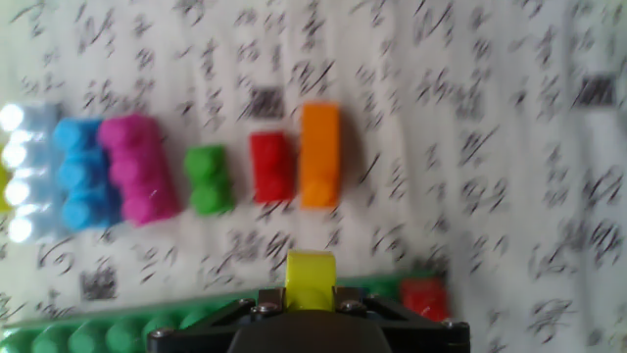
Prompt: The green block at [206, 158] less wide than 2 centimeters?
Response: no

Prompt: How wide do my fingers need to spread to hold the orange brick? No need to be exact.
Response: about 3 centimeters

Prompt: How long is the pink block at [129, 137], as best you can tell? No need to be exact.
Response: about 9 centimeters

